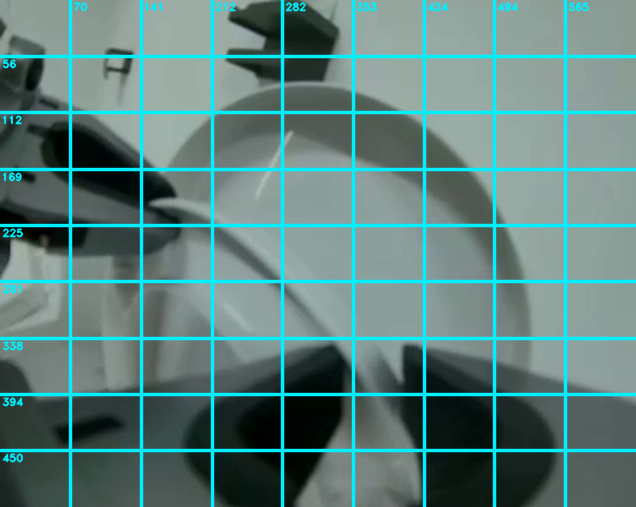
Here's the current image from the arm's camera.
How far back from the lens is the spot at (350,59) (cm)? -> I'd say 31.1 cm.
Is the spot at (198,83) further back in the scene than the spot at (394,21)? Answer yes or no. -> Yes.
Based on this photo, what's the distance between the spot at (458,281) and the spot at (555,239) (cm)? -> The distance is about 19.8 cm.
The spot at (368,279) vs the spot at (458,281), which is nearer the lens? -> The spot at (458,281) is closer.
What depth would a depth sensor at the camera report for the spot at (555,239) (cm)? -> The camera is 21.5 cm from the spot at (555,239).
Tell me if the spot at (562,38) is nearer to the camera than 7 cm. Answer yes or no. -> No.
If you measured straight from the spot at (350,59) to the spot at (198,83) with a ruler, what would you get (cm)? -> Looks like 44.9 cm.
